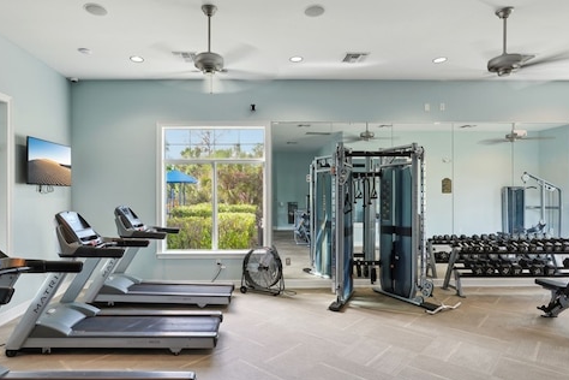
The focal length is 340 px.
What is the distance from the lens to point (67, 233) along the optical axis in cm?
330

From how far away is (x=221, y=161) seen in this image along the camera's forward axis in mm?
5526

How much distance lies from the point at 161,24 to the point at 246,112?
206 cm

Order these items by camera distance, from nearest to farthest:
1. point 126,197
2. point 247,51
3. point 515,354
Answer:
point 515,354 < point 247,51 < point 126,197

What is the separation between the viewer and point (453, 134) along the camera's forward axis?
5.86m

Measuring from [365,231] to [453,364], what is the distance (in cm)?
250

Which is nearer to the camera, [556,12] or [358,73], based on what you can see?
[556,12]

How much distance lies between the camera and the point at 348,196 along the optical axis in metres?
4.85

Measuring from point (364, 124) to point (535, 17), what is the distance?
2.42 m

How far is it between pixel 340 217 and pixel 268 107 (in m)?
2.17

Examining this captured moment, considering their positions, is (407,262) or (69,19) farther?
(407,262)

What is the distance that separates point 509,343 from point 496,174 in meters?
3.19

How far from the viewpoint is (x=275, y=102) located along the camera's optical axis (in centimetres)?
549

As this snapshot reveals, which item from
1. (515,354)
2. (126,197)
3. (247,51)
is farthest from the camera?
(126,197)

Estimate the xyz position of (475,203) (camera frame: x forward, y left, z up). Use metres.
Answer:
(5.94, -3.12, -0.23)

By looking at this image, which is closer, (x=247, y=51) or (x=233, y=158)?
(x=247, y=51)

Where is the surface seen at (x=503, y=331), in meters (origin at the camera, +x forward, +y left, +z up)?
(3.91, -2.33, -1.52)

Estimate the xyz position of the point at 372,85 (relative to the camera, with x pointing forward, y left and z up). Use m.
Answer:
(5.65, -1.39, 1.67)

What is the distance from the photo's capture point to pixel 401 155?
4.65m

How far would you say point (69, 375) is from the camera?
2.38m

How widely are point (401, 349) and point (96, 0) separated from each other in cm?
436

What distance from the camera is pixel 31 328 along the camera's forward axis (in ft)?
9.87

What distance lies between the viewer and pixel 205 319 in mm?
3659
